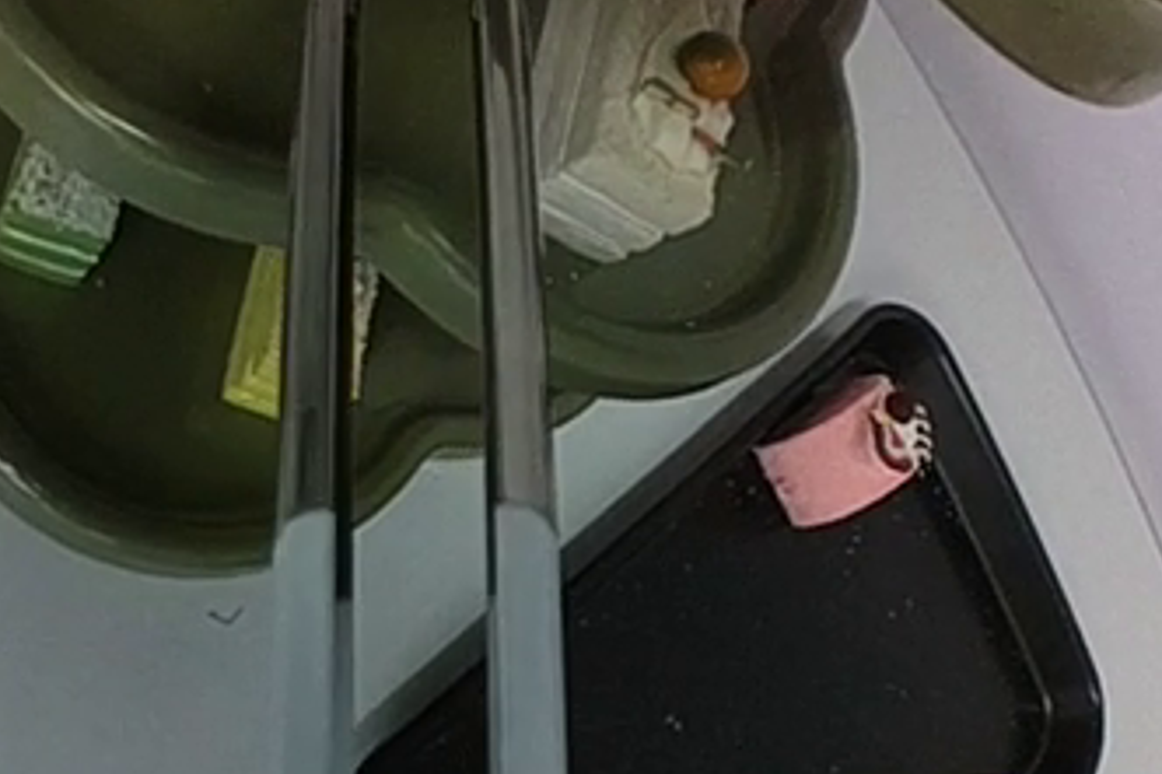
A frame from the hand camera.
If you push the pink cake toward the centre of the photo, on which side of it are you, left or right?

right

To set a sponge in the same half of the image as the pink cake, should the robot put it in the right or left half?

right

